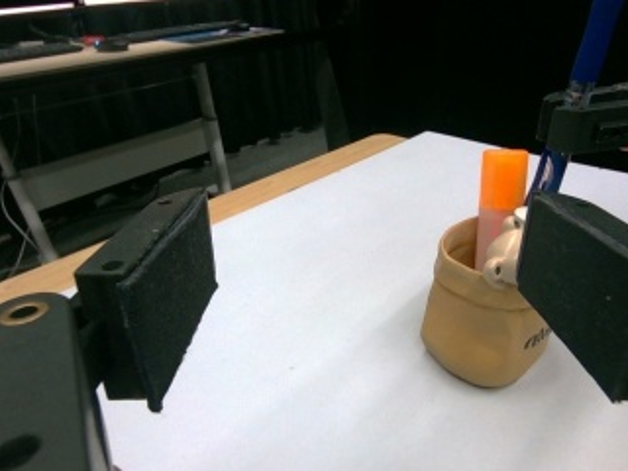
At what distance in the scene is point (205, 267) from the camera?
0.342ft

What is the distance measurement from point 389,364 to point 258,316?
4.22 inches

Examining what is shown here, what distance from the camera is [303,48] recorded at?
252.8 cm

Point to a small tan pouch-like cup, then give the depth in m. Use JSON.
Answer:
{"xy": [477, 326], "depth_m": 0.233}

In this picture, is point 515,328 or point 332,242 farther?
point 332,242

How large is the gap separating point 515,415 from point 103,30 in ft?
6.760

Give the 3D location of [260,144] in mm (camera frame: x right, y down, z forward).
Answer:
(-321, -550, 2586)

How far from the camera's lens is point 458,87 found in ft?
3.837

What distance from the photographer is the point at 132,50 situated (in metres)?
1.235

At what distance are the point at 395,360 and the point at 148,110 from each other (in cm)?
206.4

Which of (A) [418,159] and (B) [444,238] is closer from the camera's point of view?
(B) [444,238]

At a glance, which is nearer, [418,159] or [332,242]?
[332,242]

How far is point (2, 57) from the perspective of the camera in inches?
47.24

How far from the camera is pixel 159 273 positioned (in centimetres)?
8.2

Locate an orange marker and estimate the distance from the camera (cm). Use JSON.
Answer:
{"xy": [503, 203], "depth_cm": 25.3}

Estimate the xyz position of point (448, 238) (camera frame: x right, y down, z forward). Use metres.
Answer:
(0.084, 0.002, 0.261)

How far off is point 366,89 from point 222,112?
3.729 feet

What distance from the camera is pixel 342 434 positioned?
0.236m

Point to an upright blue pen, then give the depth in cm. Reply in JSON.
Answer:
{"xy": [575, 89], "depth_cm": 20.6}

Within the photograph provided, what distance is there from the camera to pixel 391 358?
280mm
